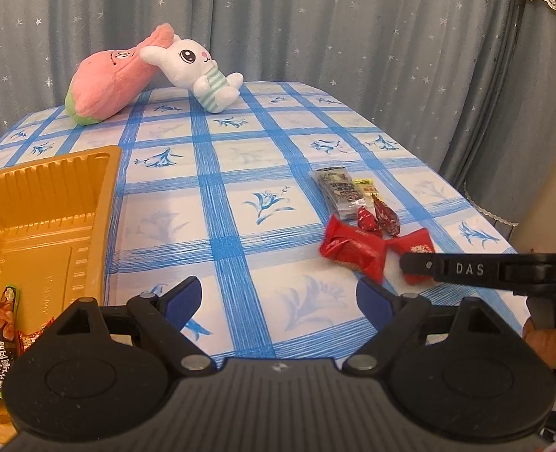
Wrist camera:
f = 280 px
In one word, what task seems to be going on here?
Sorting

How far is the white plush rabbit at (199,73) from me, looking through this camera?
The camera is 16.7 inches from the white plush rabbit at (199,73).

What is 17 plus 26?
It's 43.

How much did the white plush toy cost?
Can't tell from the photo.

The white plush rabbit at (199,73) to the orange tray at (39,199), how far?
Approximately 13.0 inches.

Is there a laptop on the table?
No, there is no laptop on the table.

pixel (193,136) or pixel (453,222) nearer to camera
That would be pixel (453,222).

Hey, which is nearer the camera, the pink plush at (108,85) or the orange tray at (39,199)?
It looks like the orange tray is nearer.

